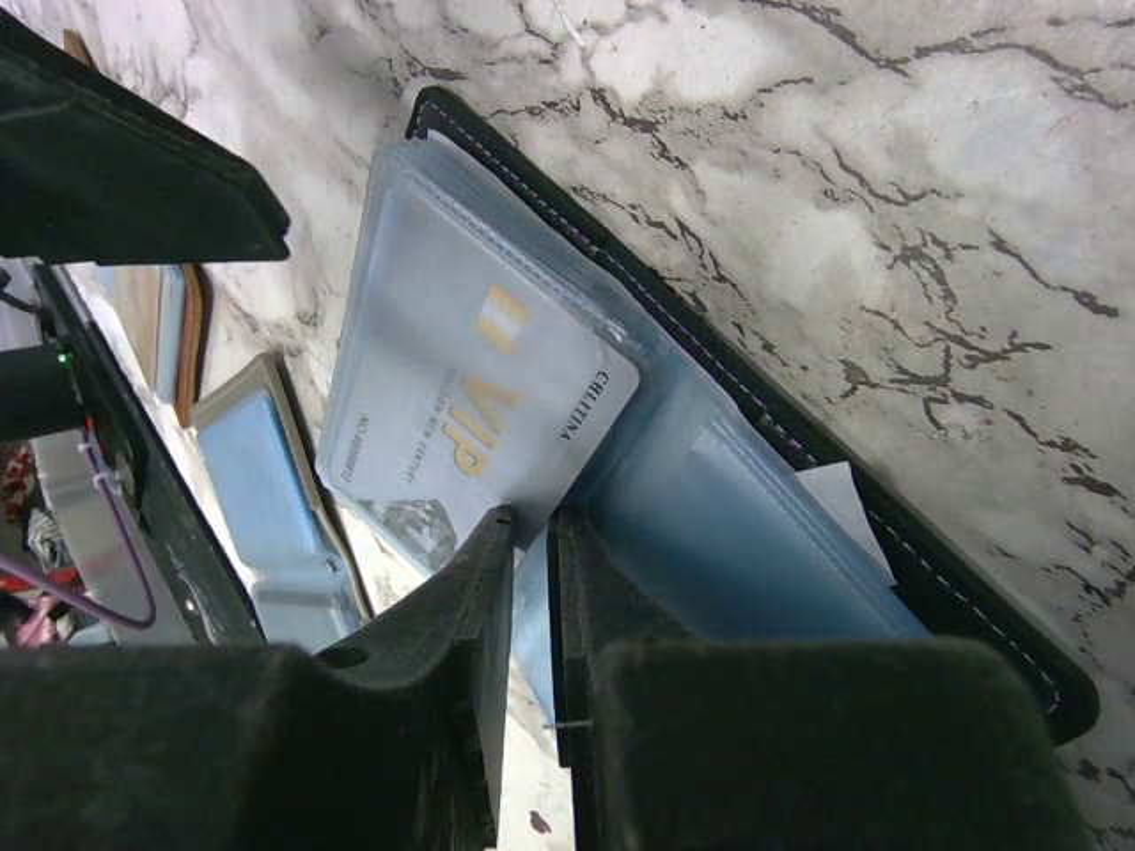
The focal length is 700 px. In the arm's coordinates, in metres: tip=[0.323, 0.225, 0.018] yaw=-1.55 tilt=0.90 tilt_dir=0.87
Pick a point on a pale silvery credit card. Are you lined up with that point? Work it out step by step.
Pale silvery credit card: at (479, 394)
Where the gripper would land if lowered vertically: (545, 521)
Gap right in the image ~ -0.005 m
Gap up in the image ~ 0.030 m
Image right, in the arm's axes = (cos(yaw), sin(yaw)) = (cos(-1.55), sin(-1.55)) = (0.021, -1.000)
Image up, in the arm's axes = (-sin(yaw), cos(yaw)) = (1.000, 0.021)
Move = gap right * image right + gap up * image up = -0.005 * (0.021, -1.000) + 0.030 * (1.000, 0.021) = (0.030, 0.006) m
Target = tip + move = (0.323, 0.225) + (0.030, 0.006) = (0.353, 0.231) m
Distance to move = sqrt(0.030**2 + 0.006**2) = 0.031 m
Lined up (within 0.02 m)? 0.031 >= 0.02, so no
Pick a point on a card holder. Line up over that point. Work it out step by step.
Card holder: at (944, 594)
Where the gripper would land if lowered vertically: (545, 521)
Gap right in the image ~ 0.078 m
Gap up in the image ~ 0.013 m, after correcting for the viewing angle (in raw pixels, the point is below the landing spot)
Image right, in the arm's axes = (cos(yaw), sin(yaw)) = (cos(-1.55), sin(-1.55)) = (0.021, -1.000)
Image up, in the arm's axes = (-sin(yaw), cos(yaw)) = (1.000, 0.021)
Move = gap right * image right + gap up * image up = 0.078 * (0.021, -1.000) + 0.013 * (1.000, 0.021) = (0.015, -0.078) m
Target = tip + move = (0.323, 0.225) + (0.015, -0.078) = (0.338, 0.147) m
Distance to move = sqrt(0.015**2 + (-0.078)**2) = 0.079 m
Already lined up (within 0.02 m)? 0.079 >= 0.02, so no
